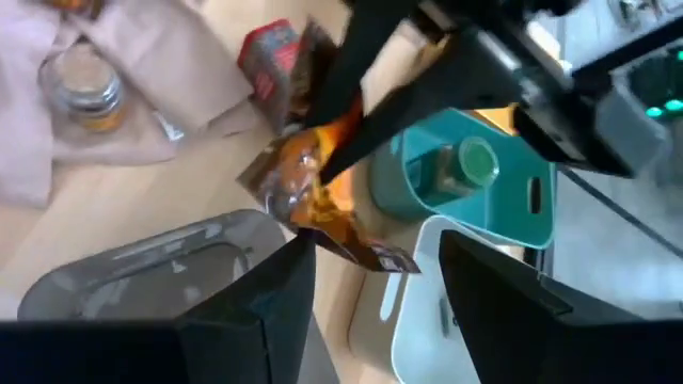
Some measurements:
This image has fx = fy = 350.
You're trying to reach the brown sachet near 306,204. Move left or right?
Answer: The lateral correction needed for the brown sachet near 306,204 is to the left.
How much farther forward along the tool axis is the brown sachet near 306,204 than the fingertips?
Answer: In the gripper's forward direction, the gap from the tips to the brown sachet near 306,204 measures 2.4 cm.
